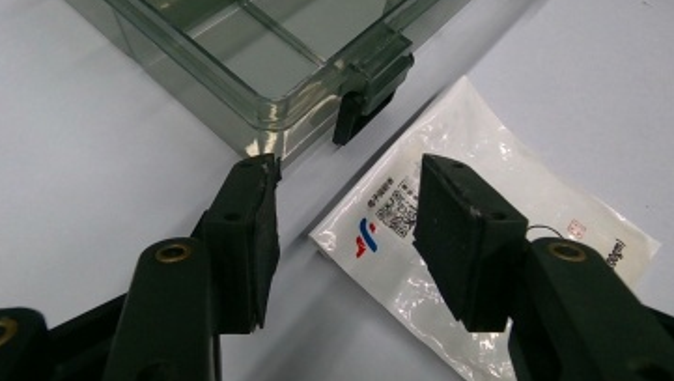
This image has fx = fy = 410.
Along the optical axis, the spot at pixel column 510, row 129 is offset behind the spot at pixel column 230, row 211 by 8.2 cm.
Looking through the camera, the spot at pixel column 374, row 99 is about 11.4 cm away.
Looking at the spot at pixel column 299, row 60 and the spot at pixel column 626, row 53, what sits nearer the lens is the spot at pixel column 299, row 60.
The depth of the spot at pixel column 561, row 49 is 17.5 cm.
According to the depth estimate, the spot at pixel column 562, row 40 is 17.8 cm from the camera.
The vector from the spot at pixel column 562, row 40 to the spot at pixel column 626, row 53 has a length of 3.0 cm.
